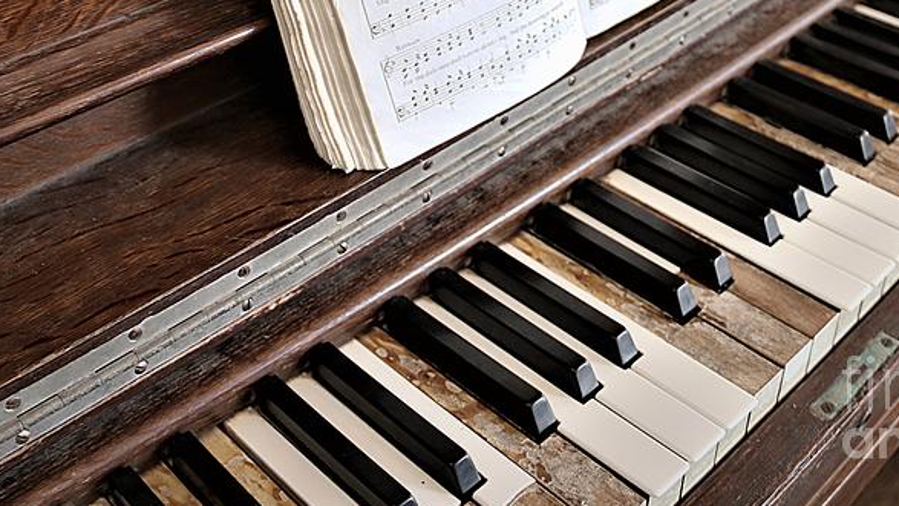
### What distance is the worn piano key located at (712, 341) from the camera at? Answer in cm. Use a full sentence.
The image puts the worn piano key located at (712, 341) at a depth of 78.9 centimetres.

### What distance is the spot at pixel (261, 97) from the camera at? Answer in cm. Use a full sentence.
The image puts the spot at pixel (261, 97) at a depth of 83.1 centimetres.

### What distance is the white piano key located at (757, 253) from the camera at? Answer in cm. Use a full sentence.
The image puts the white piano key located at (757, 253) at a depth of 83.6 centimetres.

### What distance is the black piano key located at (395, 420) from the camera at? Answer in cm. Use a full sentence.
The image puts the black piano key located at (395, 420) at a depth of 73.6 centimetres.

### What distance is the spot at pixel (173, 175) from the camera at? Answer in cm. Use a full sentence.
The image puts the spot at pixel (173, 175) at a depth of 77.7 centimetres.

